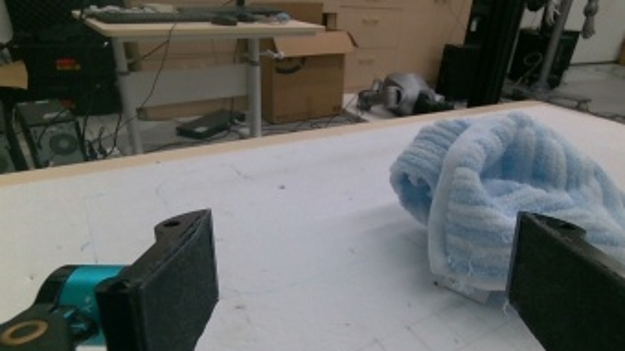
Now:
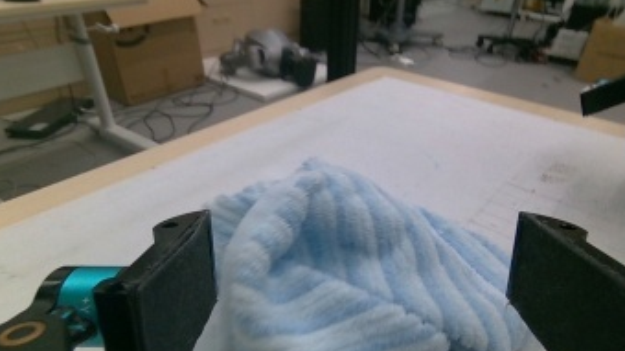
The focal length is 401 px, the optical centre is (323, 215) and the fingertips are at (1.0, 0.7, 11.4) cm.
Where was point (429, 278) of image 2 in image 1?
[613, 211]
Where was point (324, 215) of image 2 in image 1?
[526, 146]
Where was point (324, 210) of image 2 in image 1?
[527, 141]
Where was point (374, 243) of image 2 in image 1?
[564, 178]
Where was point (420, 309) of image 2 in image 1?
[605, 228]
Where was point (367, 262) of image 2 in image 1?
[555, 191]
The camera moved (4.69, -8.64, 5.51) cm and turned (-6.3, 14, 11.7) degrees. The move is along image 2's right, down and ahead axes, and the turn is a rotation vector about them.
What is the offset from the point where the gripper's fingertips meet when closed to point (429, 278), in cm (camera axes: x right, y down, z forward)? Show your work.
Match in image 1: (613, 211)
Lens distortion: small
Corrected for the turn = (613, 211) rotated by (6.3, -14, -11.7) degrees = (477, 127)
Shift in y = 127 - 278 = -151 px
Pixels from centre = 127 - 215 = -88 px
Depth = (focal length * move down - pixels from centre * move ahead) / shift = (401 * (-8.64) - (-88) * 5.51) / (-151) = (-3464.64 - (-484.88)) / (-151) = -2979.76 / (-151) = 19.7 cm
Right of the camera = (x - centre x) * depth / focal length = (429 - 323) * 19.7 / 401 = 5.2 cm
Down from the camera = (y - centre y) * depth / focal length = (278 - 215) * 19.7 / 401 = 3.1 cm
Offset = (right, down, depth) - fingertips = (5.2, 3.1, 19.7) - (1.0, 0.7, 11.4) = (4.2, 2.4, 8.3) cm
Would closing now pinch that exact spot? no
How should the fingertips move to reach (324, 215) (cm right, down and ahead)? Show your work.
Match in image 1: (526, 146)
Lens distortion: small
Corrected for the turn = (526, 146) rotated by (6.3, -14, -11.7) degrees = (398, 79)
Shift in y = 79 - 215 = -136 px
Pixels from centre = 79 - 215 = -136 px
Depth = (focal length * move down - pixels from centre * move ahead) / shift = (401 * (-8.64) - (-136) * 5.51) / (-136) = (-3464.64 - (-749.36)) / (-136) = -2715.28 / (-136) = 20.0 cm
Right of the camera = (x - centre x) * depth / focal length = (324 - 323) * 20.0 / 401 = 0.0 cm
Down from the camera = (y - centre y) * depth / focal length = (215 - 215) * 20.0 / 401 = 0.0 cm
Offset = (right, down, depth) - fingertips = (0.0, 0.0, 20.0) - (1.0, 0.7, 11.4) = (-1.0, -0.7, 8.6) cm
Would closing now pinch that exact spot? no
